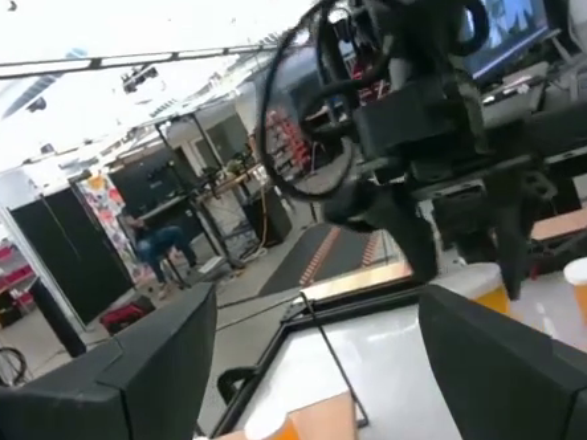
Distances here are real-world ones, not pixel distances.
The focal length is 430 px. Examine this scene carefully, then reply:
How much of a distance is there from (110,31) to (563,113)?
4532 millimetres

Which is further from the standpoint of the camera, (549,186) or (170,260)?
(170,260)

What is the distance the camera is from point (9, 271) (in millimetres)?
4135

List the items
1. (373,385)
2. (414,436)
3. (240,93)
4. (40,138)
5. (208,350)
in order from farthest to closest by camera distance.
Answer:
(240,93), (40,138), (373,385), (414,436), (208,350)

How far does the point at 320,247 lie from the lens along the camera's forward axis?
390.8 centimetres

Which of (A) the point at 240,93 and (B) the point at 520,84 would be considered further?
(A) the point at 240,93

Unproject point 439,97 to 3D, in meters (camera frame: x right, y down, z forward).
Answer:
(0.080, -0.067, 0.238)

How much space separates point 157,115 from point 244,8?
1525 millimetres

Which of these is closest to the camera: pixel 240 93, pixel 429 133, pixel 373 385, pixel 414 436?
pixel 429 133

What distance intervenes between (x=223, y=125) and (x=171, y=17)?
1.238m

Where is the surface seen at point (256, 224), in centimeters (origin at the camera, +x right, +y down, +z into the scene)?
(-41.3, 5.2, 474.0)

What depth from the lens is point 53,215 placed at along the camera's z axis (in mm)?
4288

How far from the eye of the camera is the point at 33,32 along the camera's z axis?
356.4 cm

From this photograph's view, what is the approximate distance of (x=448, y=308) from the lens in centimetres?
9.1

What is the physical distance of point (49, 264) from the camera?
4.142m

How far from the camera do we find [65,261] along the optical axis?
425.3cm

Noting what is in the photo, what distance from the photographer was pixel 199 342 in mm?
88

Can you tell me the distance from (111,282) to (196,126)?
199.7 cm

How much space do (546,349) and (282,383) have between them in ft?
2.110

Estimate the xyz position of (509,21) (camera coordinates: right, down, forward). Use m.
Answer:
(0.521, -0.479, 1.052)

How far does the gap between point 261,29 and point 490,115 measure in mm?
4423

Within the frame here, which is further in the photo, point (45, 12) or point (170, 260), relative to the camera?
point (170, 260)

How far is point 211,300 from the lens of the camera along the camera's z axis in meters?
0.095
